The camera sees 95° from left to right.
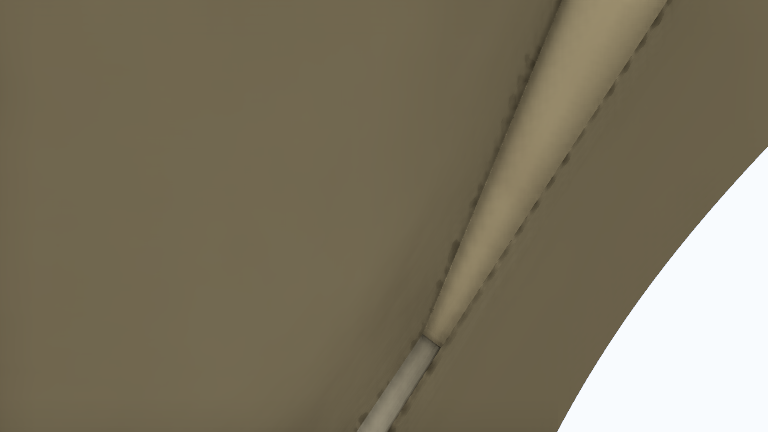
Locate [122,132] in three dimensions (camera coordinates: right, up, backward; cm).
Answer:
(-6.8, 2.2, -9.2)

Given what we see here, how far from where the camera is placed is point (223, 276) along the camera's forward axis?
0.160 meters

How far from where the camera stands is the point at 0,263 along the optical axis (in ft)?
0.278

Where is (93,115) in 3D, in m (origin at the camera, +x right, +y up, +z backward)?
(-0.069, 0.024, -0.085)

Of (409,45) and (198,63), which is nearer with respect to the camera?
(198,63)

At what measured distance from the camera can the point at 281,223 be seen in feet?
0.579

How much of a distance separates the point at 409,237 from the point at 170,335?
29.4cm

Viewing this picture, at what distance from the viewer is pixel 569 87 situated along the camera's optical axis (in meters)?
0.488

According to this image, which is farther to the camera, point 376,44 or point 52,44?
point 376,44

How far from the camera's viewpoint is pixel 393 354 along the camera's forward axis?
1.008 m

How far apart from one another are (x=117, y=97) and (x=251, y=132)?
0.045 m

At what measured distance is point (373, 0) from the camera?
146mm

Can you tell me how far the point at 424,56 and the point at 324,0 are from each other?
97mm

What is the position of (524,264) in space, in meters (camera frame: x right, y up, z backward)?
(0.033, -0.011, -0.084)

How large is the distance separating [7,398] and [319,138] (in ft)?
0.442

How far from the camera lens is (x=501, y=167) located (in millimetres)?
662

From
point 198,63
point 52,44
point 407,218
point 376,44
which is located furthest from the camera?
point 407,218

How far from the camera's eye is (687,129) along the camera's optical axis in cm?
2.5

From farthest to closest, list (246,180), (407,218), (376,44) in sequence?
(407,218)
(376,44)
(246,180)

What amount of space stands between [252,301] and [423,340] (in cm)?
155.2

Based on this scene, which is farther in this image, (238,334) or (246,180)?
(238,334)

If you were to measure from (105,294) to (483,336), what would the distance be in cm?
11.6

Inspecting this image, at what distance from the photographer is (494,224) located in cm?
78.7
